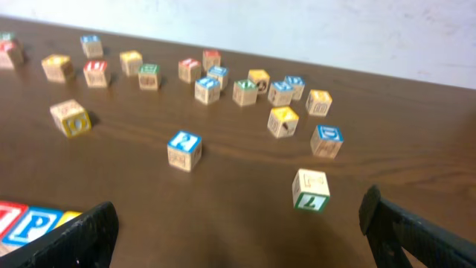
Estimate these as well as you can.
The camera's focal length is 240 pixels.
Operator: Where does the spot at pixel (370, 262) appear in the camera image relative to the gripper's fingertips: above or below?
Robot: below
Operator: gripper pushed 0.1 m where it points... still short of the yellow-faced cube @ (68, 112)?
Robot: yes
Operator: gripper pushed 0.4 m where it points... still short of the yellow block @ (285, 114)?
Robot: no
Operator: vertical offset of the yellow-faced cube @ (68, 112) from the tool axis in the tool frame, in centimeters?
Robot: 2.7 cm down
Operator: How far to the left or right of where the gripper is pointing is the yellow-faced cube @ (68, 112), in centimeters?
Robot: 20.5 cm left
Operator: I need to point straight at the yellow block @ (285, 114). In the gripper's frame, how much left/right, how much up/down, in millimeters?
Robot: 68 mm right and 46 mm down
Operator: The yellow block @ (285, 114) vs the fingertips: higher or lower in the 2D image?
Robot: higher
